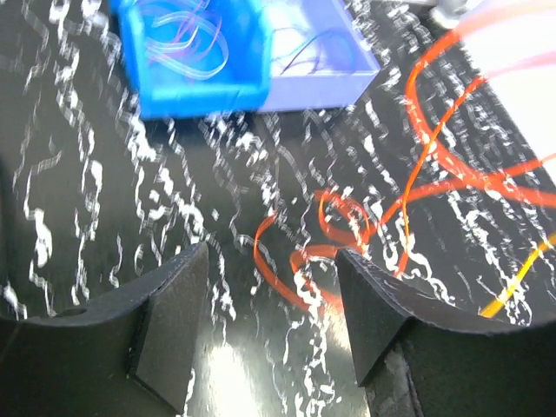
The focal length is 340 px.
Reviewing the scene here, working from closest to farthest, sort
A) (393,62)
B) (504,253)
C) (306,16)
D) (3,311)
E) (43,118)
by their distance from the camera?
(3,311) → (43,118) → (504,253) → (306,16) → (393,62)

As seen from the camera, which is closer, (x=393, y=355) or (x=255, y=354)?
(x=393, y=355)

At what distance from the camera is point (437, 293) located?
1.446ft

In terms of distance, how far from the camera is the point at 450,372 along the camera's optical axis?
60 millimetres

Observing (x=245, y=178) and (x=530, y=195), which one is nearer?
(x=245, y=178)

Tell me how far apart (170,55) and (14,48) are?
175mm

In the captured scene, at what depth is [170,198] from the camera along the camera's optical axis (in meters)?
0.377

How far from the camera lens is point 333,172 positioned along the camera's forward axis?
0.468 meters

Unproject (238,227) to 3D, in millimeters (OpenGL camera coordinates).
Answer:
(-47, -18, -389)

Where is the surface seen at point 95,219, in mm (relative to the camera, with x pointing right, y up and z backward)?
(-186, -8, -342)

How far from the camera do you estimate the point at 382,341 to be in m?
0.094

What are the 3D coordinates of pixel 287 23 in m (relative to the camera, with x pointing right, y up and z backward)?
(0.013, 0.314, -0.562)

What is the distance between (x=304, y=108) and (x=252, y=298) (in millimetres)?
287

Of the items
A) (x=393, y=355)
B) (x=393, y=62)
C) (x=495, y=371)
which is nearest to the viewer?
(x=495, y=371)

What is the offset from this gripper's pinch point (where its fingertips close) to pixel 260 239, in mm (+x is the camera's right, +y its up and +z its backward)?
(-20, -13, -242)

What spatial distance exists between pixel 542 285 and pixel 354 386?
1.194ft

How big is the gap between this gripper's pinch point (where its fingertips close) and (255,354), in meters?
0.227

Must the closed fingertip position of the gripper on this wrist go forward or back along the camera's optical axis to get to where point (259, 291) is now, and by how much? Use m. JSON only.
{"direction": "forward", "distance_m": 0.217}

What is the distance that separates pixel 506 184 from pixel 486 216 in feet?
0.330

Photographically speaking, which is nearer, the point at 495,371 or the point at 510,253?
the point at 495,371

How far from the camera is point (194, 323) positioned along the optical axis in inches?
4.81

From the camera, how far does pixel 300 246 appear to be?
404 millimetres

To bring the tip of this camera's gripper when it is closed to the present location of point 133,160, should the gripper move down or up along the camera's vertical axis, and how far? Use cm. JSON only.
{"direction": "up", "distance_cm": 7.7}

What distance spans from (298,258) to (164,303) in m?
0.315

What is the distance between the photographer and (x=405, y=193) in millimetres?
497

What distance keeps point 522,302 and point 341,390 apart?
1.047 ft

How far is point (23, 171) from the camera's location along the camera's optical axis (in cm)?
33.9
